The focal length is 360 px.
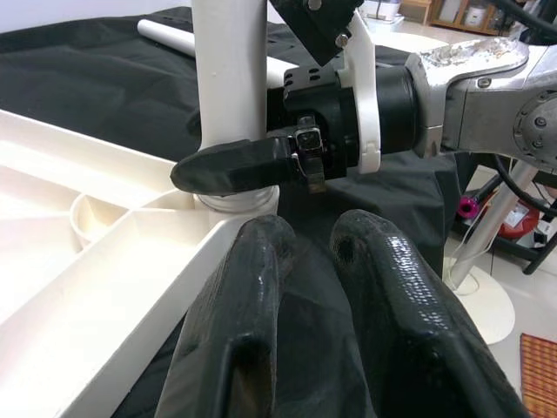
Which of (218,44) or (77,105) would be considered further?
(77,105)

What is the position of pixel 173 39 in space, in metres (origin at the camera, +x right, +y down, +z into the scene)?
(-0.147, -0.227, 0.468)

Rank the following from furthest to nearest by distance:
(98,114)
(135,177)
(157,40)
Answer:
(157,40) > (98,114) > (135,177)

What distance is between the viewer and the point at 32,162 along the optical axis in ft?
0.802

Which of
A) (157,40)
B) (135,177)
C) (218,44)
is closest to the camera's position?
(218,44)

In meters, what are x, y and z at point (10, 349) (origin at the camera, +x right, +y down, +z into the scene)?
(-0.113, 0.058, 0.144)

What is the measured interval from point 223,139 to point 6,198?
0.542ft

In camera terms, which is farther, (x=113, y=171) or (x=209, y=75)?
(x=113, y=171)

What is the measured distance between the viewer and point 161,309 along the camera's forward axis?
15.1 centimetres

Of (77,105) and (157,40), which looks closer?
(77,105)

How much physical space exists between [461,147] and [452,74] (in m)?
0.038

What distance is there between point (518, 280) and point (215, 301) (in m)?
1.245

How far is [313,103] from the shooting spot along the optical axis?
0.172m

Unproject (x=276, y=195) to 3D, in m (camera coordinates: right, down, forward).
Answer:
(-0.004, -0.009, 0.222)

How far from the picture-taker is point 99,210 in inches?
8.42

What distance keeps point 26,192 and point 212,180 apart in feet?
0.488

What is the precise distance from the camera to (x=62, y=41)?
18.67 inches

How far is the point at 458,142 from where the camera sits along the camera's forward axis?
0.185 m

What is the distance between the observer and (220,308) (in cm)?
6.0

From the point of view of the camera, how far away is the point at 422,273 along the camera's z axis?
65 mm

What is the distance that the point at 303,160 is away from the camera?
167 mm

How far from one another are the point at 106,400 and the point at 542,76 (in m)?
0.225

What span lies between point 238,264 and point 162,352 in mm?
113
